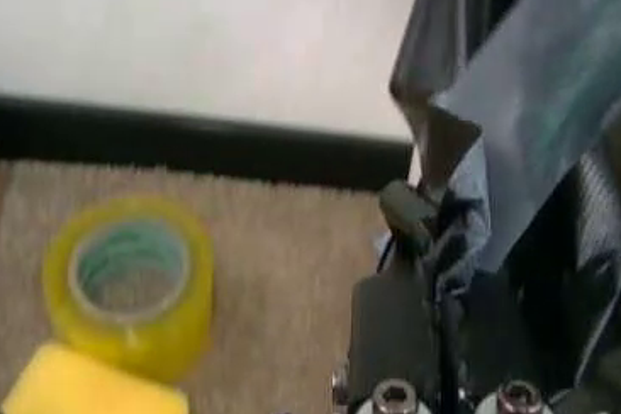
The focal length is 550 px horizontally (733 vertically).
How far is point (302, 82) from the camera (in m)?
0.510
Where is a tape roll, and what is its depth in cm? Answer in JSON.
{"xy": [123, 238], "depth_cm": 44.8}
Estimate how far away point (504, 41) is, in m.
0.108
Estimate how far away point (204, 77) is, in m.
0.496
